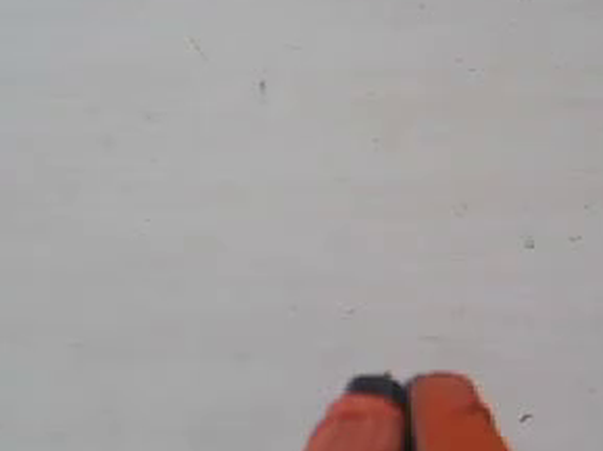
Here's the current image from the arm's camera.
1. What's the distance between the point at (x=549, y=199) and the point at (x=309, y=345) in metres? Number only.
0.128
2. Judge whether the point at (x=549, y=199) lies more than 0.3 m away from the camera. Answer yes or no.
yes
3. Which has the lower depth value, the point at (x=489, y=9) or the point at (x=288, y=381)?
point at (x=288, y=381)
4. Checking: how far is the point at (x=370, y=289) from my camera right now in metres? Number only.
0.397
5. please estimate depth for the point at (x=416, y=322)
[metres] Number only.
0.380
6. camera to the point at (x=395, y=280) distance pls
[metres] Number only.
0.399
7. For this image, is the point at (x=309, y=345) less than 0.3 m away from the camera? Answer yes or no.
no
